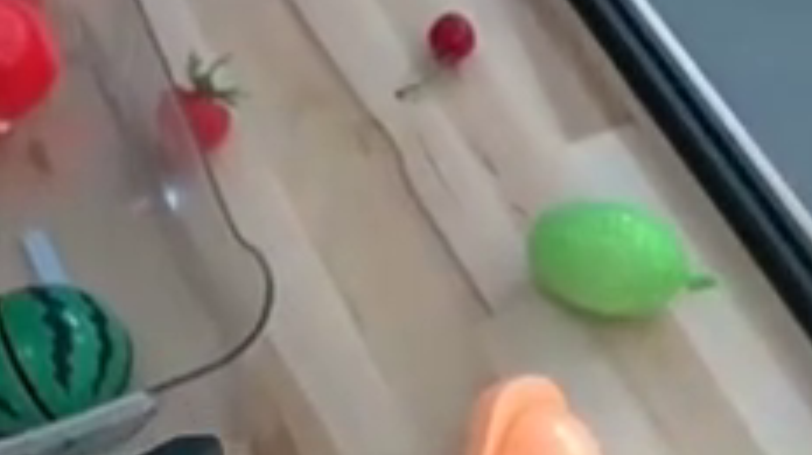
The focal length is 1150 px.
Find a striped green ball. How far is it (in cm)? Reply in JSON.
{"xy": [43, 365], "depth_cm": 37.1}
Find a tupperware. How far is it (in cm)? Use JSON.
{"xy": [204, 239], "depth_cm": 49.4}
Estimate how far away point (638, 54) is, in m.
0.58
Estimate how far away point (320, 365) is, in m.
0.47
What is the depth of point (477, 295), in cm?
50.3
